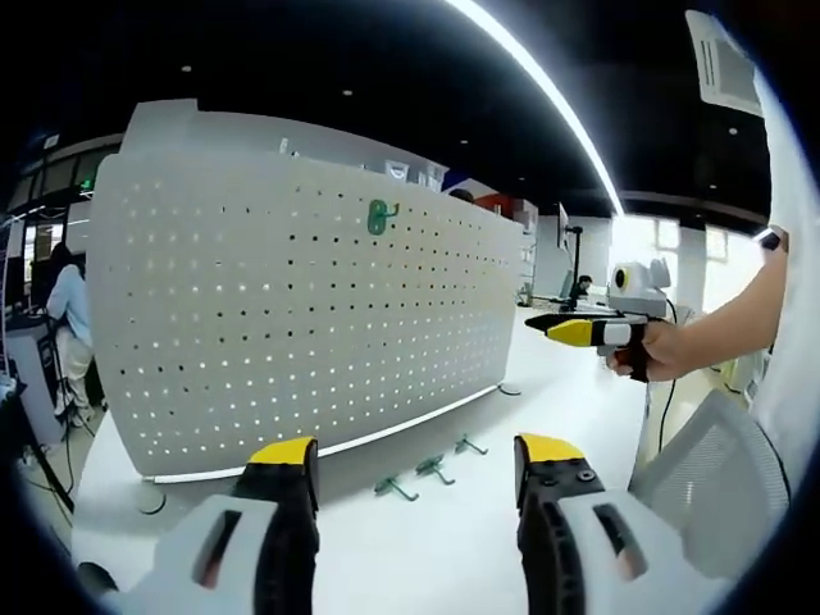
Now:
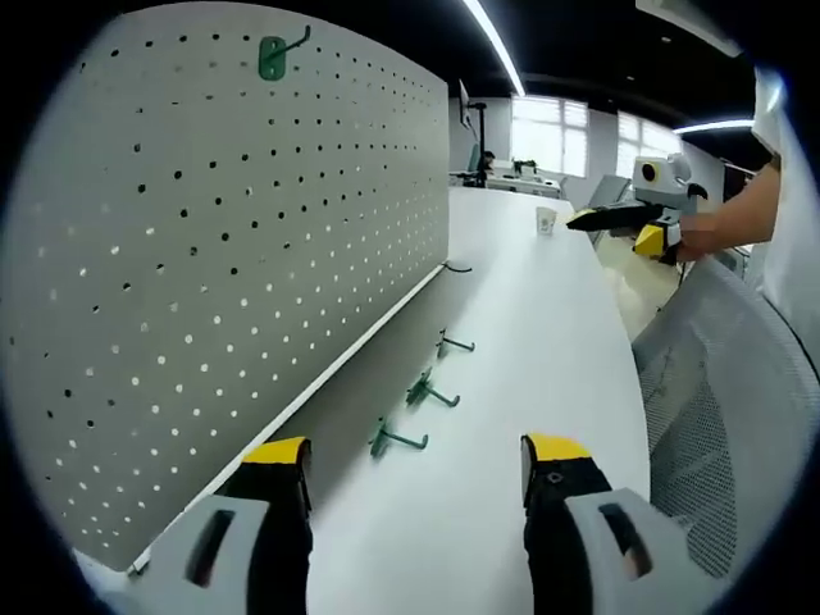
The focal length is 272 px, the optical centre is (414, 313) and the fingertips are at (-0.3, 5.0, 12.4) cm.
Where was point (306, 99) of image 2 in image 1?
[398, 248]
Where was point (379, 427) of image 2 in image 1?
[388, 477]
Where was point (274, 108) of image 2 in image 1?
[376, 252]
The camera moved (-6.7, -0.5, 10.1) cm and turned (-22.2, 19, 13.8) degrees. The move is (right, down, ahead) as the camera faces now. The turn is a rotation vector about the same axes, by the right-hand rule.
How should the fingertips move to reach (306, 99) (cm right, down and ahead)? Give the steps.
In image 1: (398, 248)
Lens distortion: too large to triangulate
Depth ≈ 15.9 cm
Right of the camera ≈ -8.9 cm
Down from the camera ≈ -17.8 cm
Offset = (right, down, depth) - fingertips = (-8.9, -17.8, 15.9) - (-0.3, 5.0, 12.4) = (-8.6, -22.8, 3.5) cm
Would the fingertips close on that exact spot? no
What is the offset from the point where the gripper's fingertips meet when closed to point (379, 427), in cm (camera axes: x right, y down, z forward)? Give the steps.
In image 1: (388, 477)
Lens distortion: too large to triangulate
Depth ≈ 21.9 cm
Right of the camera ≈ -3.0 cm
Down from the camera ≈ 9.9 cm
Offset = (right, down, depth) - fingertips = (-3.0, 9.9, 21.9) - (-0.3, 5.0, 12.4) = (-2.7, 4.9, 9.5) cm
Would the fingertips close on that exact spot? no
